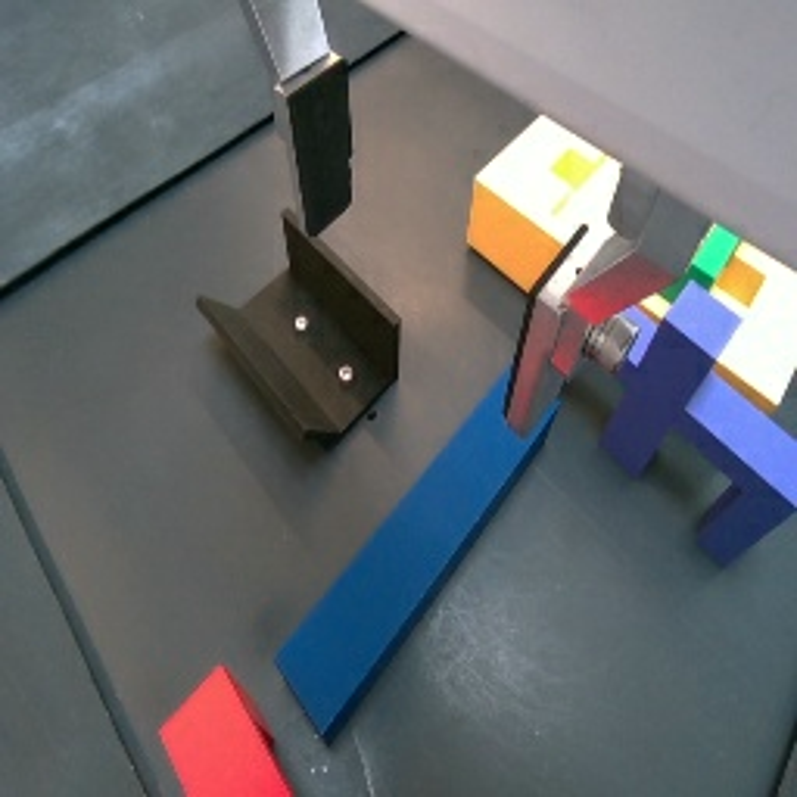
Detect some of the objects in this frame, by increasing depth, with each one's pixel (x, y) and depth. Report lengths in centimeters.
red block: [219, 745], 19.4 cm
blue rectangular block: [362, 621], 24.6 cm
purple block: [689, 340], 24.8 cm
yellow block: [761, 359], 29.9 cm
green block: [720, 244], 30.3 cm
black metal bracket: [319, 347], 36.2 cm
yellow block: [549, 182], 37.2 cm

